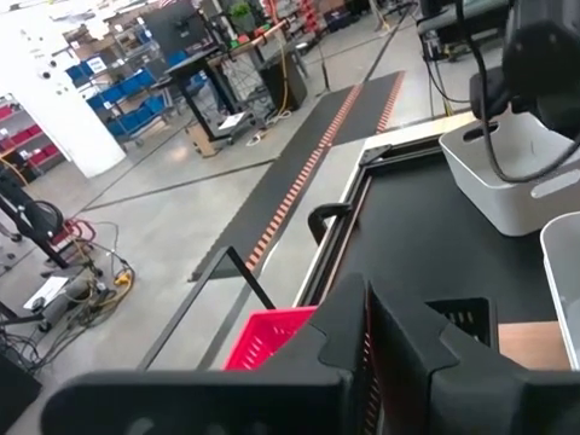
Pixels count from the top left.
(1) I'd like the distance from the camera to the spot at (372,233).
1) 2 feet
2) 6 feet
3) 1 foot
4) 4 feet
Solution: 1)
(2) Could you work out the distance between the spot at (496,411) and the spot at (429,100)?
1) 11 feet
2) 23 feet
Solution: 1)
(3) In this image, is the spot at (278,195) over 18 feet away from the camera?
1) No
2) Yes
Solution: 1)
